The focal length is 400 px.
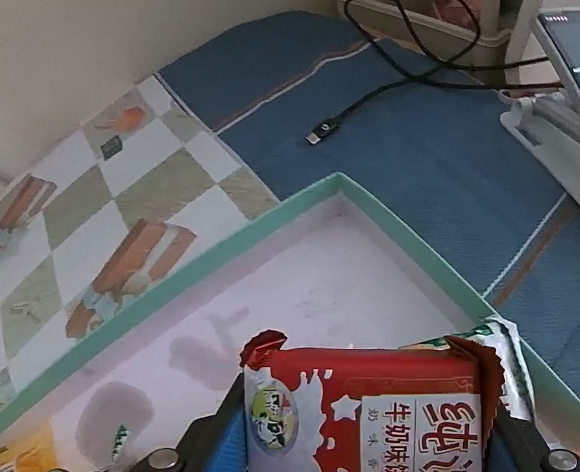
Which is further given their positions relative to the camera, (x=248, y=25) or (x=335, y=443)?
(x=248, y=25)

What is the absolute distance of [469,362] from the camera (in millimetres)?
87

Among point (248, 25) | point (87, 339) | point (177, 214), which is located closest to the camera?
point (87, 339)

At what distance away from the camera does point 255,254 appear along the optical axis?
0.21 metres

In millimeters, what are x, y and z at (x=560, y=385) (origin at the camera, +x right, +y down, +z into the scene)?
(102, 56, 119)

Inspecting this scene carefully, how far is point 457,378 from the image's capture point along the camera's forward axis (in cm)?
8.4

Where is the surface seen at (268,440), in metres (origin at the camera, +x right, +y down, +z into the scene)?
(-0.007, 0.051, 0.092)

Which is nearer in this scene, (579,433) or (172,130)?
(579,433)

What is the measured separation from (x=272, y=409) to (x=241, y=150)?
0.705 ft

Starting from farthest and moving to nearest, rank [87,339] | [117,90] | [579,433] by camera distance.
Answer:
1. [117,90]
2. [87,339]
3. [579,433]

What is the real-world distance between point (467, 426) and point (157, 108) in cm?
34.9

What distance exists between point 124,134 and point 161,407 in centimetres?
24.6

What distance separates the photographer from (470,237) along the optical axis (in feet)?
0.66

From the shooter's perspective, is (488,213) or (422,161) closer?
(488,213)

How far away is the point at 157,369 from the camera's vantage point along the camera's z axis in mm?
195

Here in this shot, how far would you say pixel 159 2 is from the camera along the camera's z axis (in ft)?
1.18

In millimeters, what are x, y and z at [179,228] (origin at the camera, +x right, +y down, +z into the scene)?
(-71, -6, 248)

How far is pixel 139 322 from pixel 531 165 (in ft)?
0.83

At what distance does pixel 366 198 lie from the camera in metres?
0.19

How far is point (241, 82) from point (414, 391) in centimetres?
31.6

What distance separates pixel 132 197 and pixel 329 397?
9.30 inches

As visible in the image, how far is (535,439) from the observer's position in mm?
69

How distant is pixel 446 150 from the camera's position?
0.795 feet
